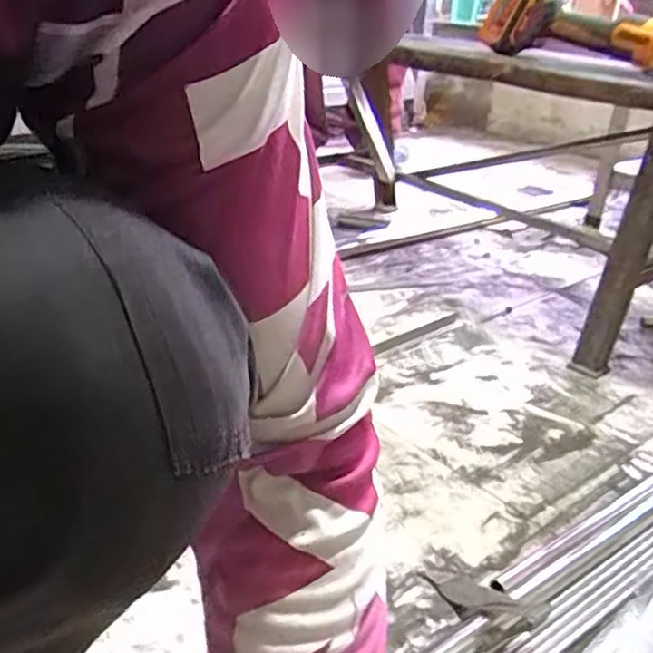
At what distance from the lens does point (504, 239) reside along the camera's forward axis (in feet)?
5.091

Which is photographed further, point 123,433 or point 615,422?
point 615,422

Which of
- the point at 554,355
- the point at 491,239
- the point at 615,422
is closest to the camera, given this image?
the point at 615,422

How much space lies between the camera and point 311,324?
269mm

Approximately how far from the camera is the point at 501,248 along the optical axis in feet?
4.988

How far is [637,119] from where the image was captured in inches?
62.54

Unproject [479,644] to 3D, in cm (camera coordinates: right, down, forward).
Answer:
(13.0, 27.0, 57.3)

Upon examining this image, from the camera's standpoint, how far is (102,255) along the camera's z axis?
0.599 ft

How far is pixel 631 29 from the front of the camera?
3.591 ft

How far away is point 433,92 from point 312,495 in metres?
2.607

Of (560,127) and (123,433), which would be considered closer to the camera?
(123,433)

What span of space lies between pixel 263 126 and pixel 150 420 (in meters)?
0.112

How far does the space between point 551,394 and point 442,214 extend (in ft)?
2.849

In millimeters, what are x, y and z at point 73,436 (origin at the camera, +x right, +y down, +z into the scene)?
(-64, 28, 170)

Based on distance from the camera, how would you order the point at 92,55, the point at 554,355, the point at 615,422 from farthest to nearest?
the point at 554,355
the point at 615,422
the point at 92,55

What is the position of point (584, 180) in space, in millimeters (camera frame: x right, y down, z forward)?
(675, -381, 1857)

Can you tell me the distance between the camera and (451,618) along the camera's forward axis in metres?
0.611

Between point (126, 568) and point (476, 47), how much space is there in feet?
3.731

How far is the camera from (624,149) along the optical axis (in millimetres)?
1594

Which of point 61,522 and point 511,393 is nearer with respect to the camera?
point 61,522

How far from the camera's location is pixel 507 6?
1.167 m

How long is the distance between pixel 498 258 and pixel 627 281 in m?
0.450

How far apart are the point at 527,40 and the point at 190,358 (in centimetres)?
120.4
